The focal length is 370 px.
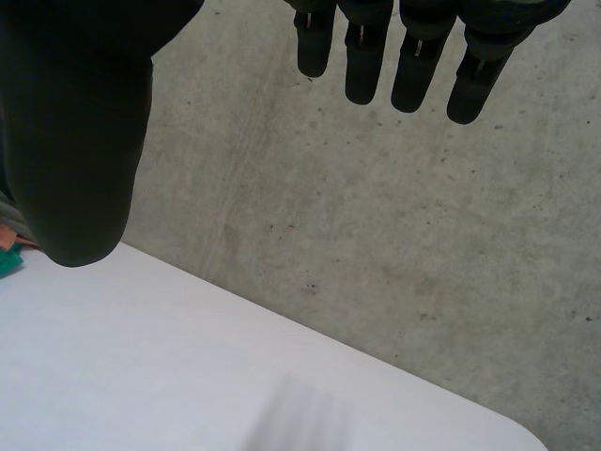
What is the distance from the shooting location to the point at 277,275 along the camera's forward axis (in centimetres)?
70.4

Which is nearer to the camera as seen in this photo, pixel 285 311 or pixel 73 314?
pixel 73 314

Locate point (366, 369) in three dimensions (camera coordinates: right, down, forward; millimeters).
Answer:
(116, 247, 618)

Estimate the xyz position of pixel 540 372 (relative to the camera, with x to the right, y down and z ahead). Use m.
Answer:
(0.405, 0.250, 0.610)

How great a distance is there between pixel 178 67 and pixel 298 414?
63.7 cm

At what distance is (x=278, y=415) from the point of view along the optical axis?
43.0 cm

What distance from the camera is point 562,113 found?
22.28 inches

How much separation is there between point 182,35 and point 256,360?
0.604 metres

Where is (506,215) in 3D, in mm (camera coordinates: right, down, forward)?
(341, -11, 599)

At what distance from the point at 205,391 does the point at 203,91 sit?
1.736ft

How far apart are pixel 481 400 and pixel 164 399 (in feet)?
1.761

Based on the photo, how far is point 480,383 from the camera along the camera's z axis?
2.086ft

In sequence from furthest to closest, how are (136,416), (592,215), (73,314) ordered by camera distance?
(592,215), (73,314), (136,416)

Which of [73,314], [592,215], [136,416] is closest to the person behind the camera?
[136,416]

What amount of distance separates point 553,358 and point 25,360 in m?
0.742

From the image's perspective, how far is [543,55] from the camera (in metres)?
0.565

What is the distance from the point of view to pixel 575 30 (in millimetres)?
552

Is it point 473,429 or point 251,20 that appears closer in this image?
point 473,429

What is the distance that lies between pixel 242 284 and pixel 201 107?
1.146 feet

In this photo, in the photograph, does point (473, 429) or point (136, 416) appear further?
point (473, 429)

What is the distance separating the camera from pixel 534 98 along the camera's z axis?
0.573 meters

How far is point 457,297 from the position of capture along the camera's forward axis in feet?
2.067

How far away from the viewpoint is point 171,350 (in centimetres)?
47.7
